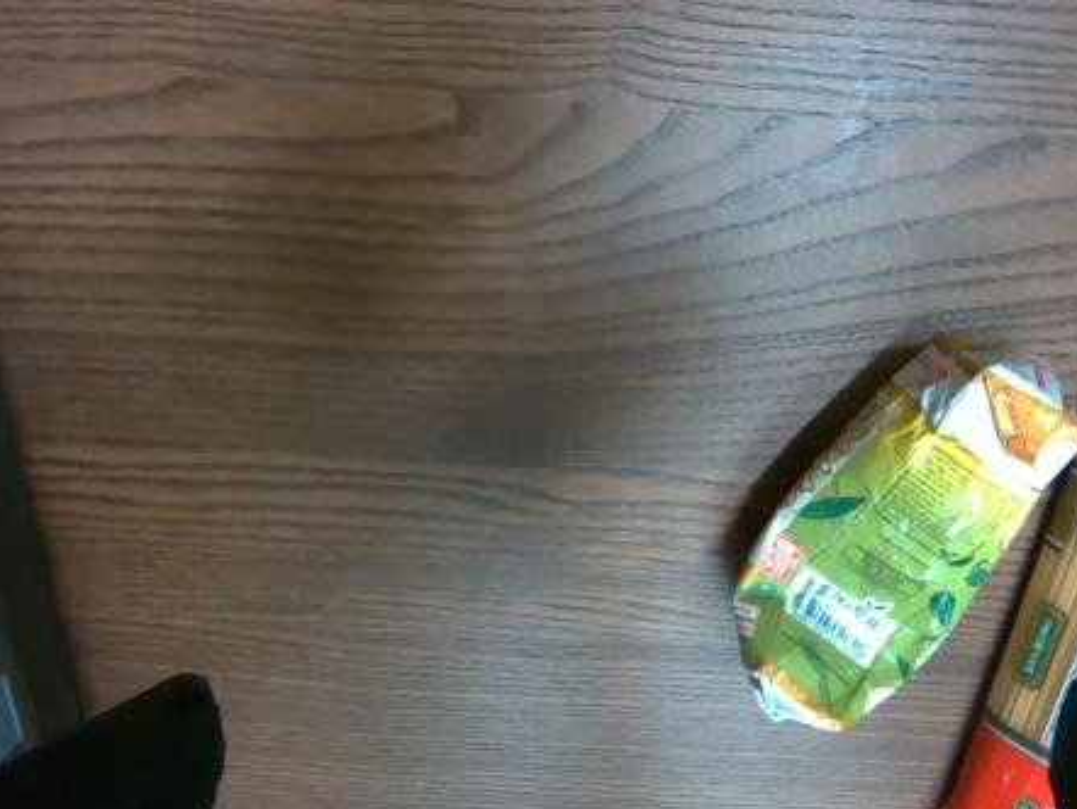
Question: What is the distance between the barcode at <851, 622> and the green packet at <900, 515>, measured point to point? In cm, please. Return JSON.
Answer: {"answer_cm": 4.2}

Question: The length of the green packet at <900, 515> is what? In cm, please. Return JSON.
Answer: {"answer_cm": 13.8}

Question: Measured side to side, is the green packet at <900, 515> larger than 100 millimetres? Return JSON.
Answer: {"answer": false}

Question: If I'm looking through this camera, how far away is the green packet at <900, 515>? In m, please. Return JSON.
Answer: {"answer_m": 0.244}

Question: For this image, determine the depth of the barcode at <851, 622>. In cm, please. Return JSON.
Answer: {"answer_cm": 26.2}

